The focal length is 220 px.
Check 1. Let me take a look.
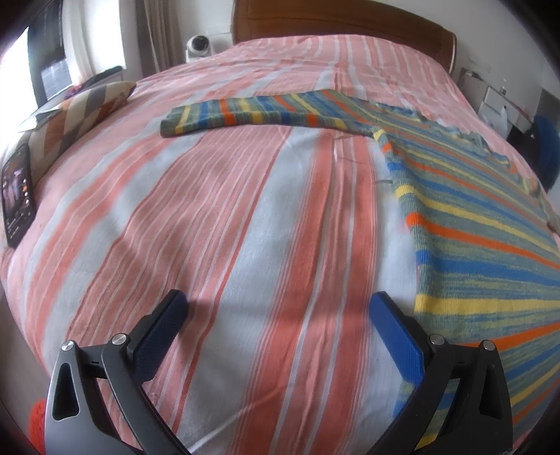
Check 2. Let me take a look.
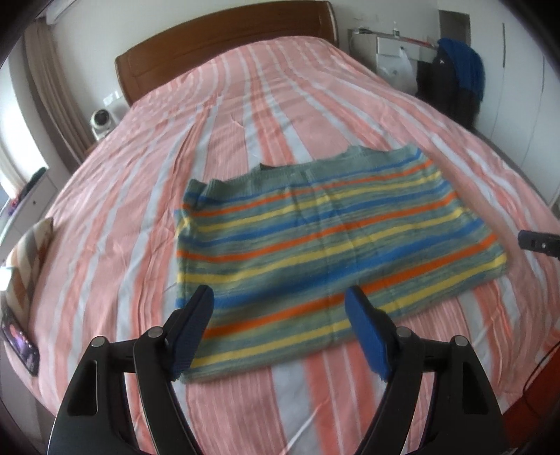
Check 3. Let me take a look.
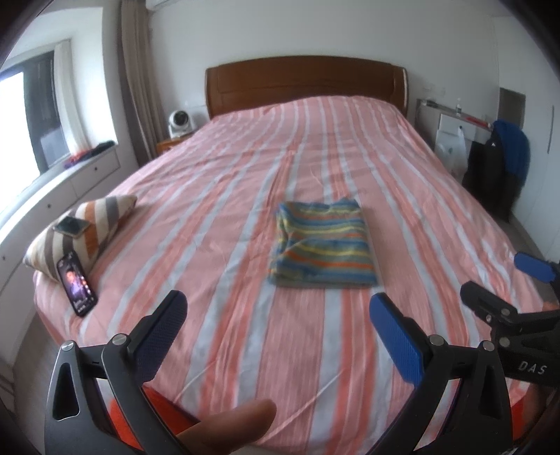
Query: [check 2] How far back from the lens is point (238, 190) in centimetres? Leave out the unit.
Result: 28.4
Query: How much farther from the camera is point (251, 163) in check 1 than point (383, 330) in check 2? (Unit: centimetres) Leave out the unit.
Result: 9.0
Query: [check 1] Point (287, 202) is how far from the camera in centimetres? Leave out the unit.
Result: 13.4
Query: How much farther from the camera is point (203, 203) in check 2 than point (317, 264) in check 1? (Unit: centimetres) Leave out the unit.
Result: 15.5
